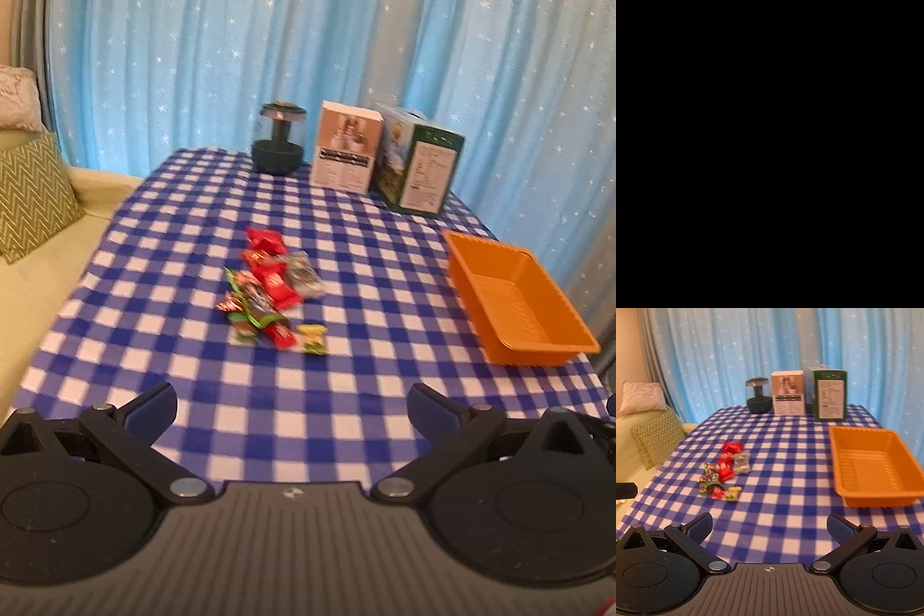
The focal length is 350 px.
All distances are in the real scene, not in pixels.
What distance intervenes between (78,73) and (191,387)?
1392mm

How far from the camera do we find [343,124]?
0.686 metres

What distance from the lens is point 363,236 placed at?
0.627 meters

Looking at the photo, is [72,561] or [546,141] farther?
[546,141]

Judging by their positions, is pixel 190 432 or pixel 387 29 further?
pixel 387 29

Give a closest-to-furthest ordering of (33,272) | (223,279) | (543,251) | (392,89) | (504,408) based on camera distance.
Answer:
(504,408) < (223,279) < (392,89) < (33,272) < (543,251)

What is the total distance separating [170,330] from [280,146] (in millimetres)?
571

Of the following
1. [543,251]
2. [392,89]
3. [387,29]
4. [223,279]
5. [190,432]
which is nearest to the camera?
[190,432]

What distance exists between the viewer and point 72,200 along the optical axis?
106.1cm

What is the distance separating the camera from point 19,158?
0.825 metres

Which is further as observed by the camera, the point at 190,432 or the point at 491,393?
the point at 491,393

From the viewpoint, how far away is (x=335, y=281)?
0.513m

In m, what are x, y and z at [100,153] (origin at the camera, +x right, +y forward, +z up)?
(-0.836, 1.157, 0.625)

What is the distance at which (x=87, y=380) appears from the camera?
310 mm

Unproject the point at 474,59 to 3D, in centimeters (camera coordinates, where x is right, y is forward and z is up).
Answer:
(46.4, 71.1, 67.2)

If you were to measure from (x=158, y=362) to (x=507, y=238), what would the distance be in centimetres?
113.4

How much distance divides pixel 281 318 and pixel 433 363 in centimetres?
19.8

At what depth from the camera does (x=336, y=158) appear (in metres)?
0.735

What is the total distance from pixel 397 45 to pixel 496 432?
37.97 inches

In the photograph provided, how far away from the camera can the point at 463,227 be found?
0.755m

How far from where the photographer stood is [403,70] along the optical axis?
30.03 inches

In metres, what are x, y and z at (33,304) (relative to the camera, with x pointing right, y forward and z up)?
(-0.772, 0.778, 0.005)

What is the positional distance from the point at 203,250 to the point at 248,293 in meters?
0.143
